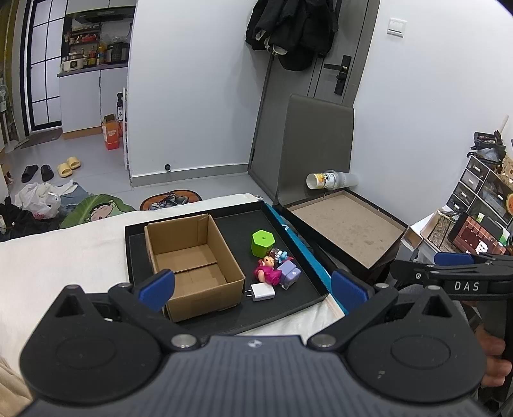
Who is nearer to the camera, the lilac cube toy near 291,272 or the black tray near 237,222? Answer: The lilac cube toy.
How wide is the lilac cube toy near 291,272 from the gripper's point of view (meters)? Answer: About 0.050 meters.
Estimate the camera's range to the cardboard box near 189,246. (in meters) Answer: About 0.575 meters.
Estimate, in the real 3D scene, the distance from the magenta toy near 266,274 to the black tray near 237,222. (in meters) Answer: About 0.217 meters.
